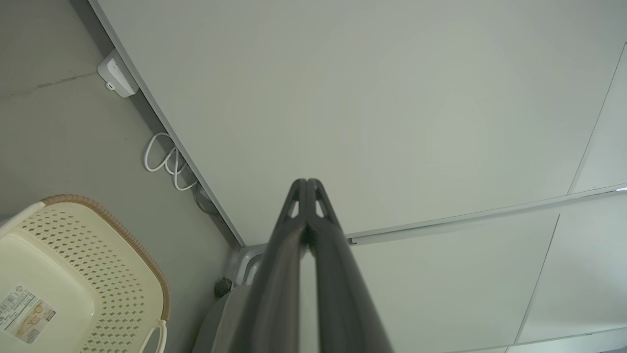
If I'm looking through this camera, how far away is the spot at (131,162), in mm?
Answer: approximately 601 millimeters
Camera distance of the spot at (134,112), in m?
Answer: approximately 0.641 meters
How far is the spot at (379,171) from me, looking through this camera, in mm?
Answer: approximately 735 millimeters
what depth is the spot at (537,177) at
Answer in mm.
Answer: approximately 737 millimeters
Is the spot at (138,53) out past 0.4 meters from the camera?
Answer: yes
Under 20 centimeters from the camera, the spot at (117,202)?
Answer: no
